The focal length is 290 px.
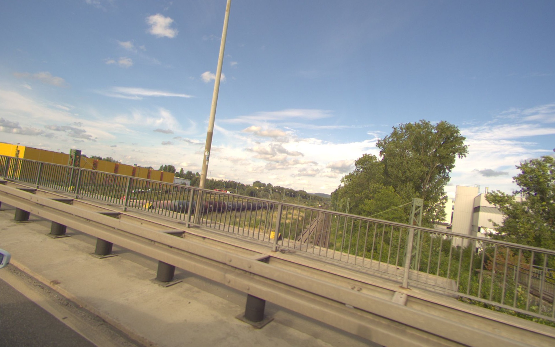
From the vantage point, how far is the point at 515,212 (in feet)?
85.0

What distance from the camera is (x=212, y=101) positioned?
7.33 m

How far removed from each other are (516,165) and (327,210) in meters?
32.7

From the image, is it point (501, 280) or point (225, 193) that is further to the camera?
point (501, 280)

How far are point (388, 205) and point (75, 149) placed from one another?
44526mm

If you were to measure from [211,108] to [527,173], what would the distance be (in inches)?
1215

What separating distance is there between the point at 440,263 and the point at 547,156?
15475 millimetres

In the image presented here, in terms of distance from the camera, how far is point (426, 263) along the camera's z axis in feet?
64.3

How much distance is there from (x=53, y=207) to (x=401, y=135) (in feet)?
279

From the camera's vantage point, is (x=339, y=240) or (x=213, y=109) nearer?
(x=213, y=109)

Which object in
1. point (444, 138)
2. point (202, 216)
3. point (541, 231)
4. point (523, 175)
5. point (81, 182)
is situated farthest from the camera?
point (444, 138)

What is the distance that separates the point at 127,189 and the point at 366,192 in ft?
247

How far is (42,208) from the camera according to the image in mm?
4468

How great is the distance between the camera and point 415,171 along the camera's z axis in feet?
253

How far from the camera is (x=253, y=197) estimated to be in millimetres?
6147

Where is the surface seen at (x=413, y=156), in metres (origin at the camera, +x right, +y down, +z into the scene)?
(37.32, -6.72, 79.22)

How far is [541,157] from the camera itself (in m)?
25.4

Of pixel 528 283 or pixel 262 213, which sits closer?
pixel 262 213

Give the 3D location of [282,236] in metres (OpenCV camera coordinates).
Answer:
(0.77, 12.04, 64.22)

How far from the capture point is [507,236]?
978 inches

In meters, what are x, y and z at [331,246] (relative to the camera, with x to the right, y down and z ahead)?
(11.95, 14.28, 64.78)

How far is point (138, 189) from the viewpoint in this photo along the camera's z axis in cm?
794

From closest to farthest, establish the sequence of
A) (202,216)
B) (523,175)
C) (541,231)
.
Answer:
(202,216) → (541,231) → (523,175)
